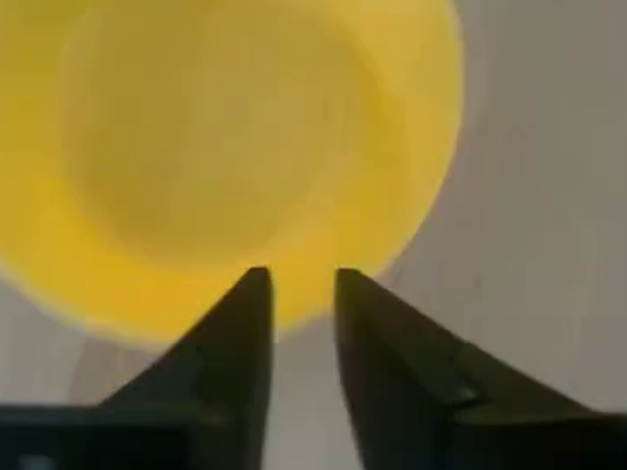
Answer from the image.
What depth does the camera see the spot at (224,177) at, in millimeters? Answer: 162
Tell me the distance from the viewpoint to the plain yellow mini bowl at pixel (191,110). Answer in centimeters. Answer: 16.1
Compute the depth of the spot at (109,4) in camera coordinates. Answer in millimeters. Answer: 149
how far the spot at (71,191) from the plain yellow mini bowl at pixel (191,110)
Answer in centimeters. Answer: 4.2
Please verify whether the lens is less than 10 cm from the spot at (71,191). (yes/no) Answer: no
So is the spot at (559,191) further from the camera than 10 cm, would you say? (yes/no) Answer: yes
